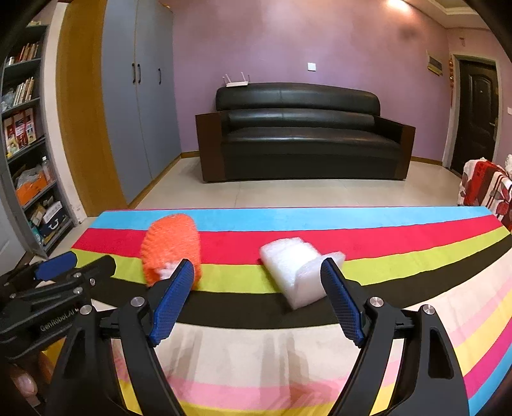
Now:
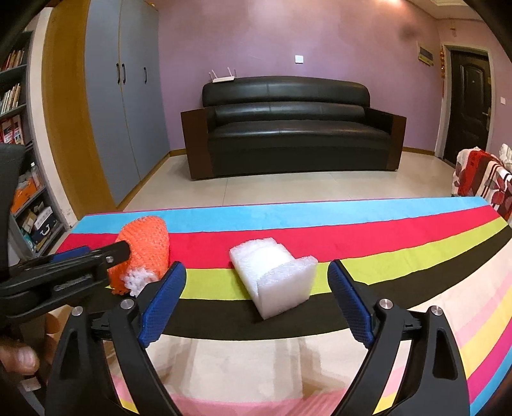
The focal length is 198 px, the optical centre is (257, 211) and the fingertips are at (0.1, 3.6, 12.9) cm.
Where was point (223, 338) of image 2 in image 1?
[253, 327]
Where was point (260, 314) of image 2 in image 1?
[290, 305]
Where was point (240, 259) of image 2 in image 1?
[272, 255]
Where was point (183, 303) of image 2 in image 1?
[215, 296]
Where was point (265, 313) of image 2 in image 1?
[296, 304]
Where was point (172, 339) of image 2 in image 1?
[201, 329]
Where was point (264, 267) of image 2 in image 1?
[295, 263]
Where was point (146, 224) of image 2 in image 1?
[177, 221]
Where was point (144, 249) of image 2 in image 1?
[180, 244]
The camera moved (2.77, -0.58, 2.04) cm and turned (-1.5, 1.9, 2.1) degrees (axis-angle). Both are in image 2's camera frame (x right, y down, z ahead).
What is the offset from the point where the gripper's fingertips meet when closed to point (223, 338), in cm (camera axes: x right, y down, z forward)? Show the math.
In image 1: (253, 327)
Lens distortion: too large to triangulate
Depth ~ 14.9 cm
Right of the camera ~ -3.0 cm
Down from the camera ~ 11.4 cm
From the fingertips = (right, down, depth) - fingertips = (-3.0, 11.4, 14.9) - (0.1, 3.6, 12.9) = (-3.1, 7.8, 2.0) cm
Would the fingertips close on that exact spot? no
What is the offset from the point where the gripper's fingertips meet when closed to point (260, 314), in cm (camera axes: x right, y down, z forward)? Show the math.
In image 1: (290, 305)
Lens distortion: too large to triangulate
Depth ~ 17.0 cm
Right of the camera ~ 0.3 cm
Down from the camera ~ 9.8 cm
From the fingertips = (right, down, depth) - fingertips = (0.3, 9.8, 17.0) - (0.1, 3.6, 12.9) = (0.2, 6.2, 4.1) cm
Would the fingertips close on that exact spot? no
